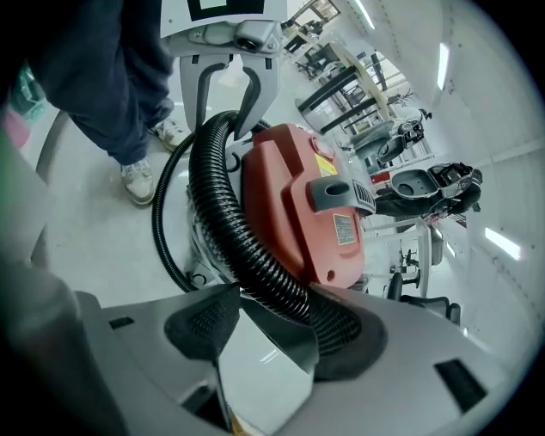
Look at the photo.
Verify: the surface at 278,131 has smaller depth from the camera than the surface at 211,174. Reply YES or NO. NO
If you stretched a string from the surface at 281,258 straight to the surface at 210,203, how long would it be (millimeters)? 75
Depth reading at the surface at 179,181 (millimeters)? 426
